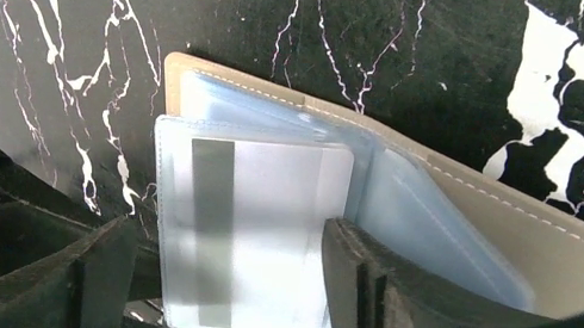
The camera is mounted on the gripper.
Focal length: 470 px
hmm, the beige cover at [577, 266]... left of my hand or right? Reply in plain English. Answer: Aligning the TCP with the beige cover requires a shift to the right.
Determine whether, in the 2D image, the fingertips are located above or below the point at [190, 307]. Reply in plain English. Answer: The fingertips appear above the point at [190, 307] in the 2D image.
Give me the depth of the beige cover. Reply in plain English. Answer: From the viewpoint of this photo, the beige cover is 0.113 m away.
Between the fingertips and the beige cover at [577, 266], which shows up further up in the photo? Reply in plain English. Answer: In the photo, the fingertips appear further up.
